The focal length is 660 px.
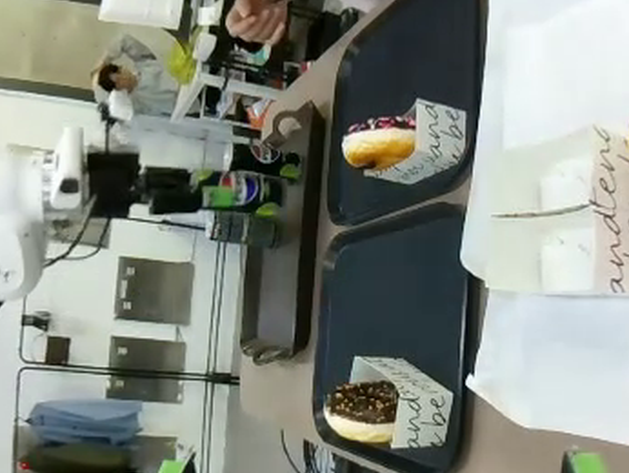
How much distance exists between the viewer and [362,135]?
577mm

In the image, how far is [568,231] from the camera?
374mm

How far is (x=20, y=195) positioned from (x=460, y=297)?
473mm

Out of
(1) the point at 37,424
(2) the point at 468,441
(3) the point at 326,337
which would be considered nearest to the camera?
(2) the point at 468,441

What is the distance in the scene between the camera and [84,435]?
9.606 feet

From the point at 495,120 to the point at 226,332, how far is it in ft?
9.083

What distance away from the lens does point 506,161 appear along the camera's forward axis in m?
0.433

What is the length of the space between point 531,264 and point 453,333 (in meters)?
0.152

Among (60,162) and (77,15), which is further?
(77,15)

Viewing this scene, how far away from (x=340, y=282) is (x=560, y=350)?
1.169 feet

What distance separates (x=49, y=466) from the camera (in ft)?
9.449

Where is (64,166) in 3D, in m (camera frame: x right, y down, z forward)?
(-0.262, -0.076, 0.663)

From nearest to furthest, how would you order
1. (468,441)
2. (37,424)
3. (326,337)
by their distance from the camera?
1. (468,441)
2. (326,337)
3. (37,424)

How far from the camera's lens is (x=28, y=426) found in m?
2.876

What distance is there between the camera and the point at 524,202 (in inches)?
16.57

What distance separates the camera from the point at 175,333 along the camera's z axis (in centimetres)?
308.2

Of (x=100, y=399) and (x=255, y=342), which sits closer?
(x=255, y=342)

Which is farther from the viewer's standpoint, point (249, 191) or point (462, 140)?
point (249, 191)

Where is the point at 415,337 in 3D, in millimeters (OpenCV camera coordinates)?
(91, 91, 591)

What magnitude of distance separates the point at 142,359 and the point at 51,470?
0.713m

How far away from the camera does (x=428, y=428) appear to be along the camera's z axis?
21.02 inches

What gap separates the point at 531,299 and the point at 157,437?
2.888 metres

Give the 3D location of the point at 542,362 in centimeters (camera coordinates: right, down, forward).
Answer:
(15.1, 8.2, 41.5)
